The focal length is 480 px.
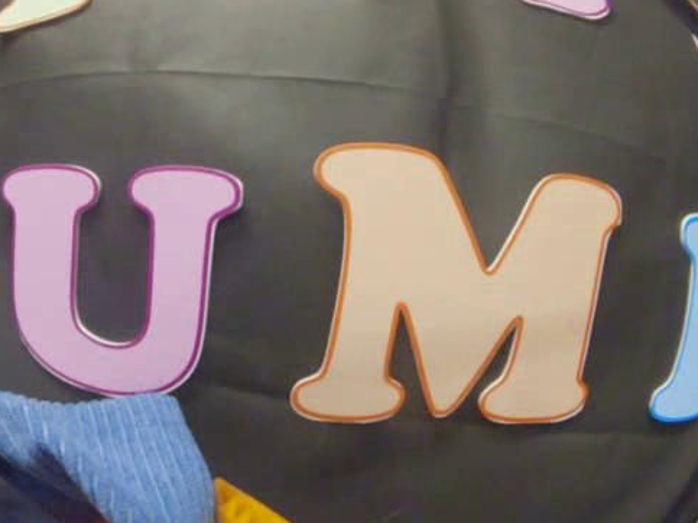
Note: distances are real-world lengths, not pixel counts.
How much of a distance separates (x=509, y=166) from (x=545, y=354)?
220mm

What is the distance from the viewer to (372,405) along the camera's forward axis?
44.6cm

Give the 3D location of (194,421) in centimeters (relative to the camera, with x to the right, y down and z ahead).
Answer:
(-15.0, 18.7, 42.5)

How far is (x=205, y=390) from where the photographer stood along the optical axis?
42.8 centimetres

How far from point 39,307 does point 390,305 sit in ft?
1.227

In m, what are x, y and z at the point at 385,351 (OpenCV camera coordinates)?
(0.038, 0.097, 0.442)

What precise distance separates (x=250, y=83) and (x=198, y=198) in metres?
0.158

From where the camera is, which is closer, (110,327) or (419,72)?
(110,327)

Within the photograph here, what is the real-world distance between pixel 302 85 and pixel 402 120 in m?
0.111

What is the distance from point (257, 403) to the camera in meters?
0.433

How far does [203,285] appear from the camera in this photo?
0.428 metres

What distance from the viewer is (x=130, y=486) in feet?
0.273

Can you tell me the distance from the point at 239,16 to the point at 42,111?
273 mm

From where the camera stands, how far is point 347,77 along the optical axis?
46.0 cm

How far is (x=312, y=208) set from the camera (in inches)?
17.43

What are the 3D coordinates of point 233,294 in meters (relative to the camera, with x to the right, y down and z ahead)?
(-0.111, 0.036, 0.434)

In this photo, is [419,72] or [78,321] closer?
[78,321]

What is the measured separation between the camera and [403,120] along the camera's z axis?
1.507 ft

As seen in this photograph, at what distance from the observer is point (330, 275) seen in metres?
0.439

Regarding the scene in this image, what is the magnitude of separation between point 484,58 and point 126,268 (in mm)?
488
